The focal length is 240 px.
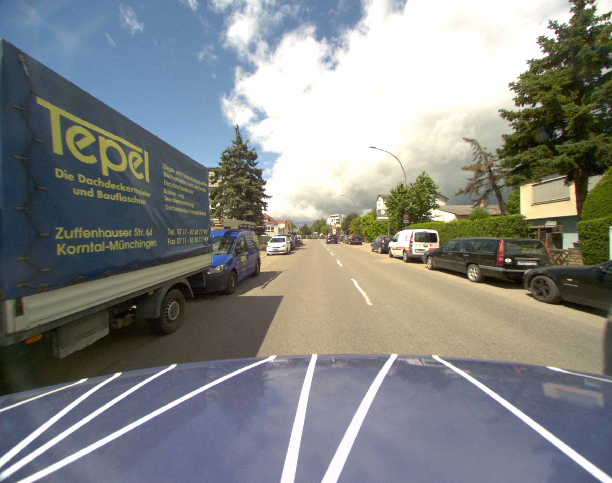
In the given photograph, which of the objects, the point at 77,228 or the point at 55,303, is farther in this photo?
the point at 77,228

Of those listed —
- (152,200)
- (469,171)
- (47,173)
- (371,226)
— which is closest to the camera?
(47,173)

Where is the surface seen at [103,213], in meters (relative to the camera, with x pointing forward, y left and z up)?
(2.57, 2.13, 0.29)

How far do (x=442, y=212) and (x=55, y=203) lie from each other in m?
40.1

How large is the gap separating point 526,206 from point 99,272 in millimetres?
27142

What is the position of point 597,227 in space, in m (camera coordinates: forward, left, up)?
(6.55, -8.59, 0.41)

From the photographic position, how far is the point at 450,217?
32685mm

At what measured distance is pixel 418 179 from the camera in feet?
73.1

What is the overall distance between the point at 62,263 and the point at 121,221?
29.7 inches

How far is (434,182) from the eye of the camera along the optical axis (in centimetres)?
2061

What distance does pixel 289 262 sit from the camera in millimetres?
14501

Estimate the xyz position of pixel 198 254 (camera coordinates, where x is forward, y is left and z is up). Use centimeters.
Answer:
(453, 201, -25)

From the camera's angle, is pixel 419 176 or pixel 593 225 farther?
pixel 419 176

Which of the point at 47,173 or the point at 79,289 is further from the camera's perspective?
the point at 79,289

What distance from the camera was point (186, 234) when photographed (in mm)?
4267

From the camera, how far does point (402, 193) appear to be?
2179 centimetres

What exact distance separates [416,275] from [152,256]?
878 cm

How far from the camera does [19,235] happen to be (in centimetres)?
190

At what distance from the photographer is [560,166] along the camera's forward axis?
28.2ft

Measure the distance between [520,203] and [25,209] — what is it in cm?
3114

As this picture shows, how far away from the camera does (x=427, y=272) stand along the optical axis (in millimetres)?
9780

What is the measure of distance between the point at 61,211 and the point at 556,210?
2571 centimetres

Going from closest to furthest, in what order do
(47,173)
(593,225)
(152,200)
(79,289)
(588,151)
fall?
1. (47,173)
2. (79,289)
3. (152,200)
4. (593,225)
5. (588,151)
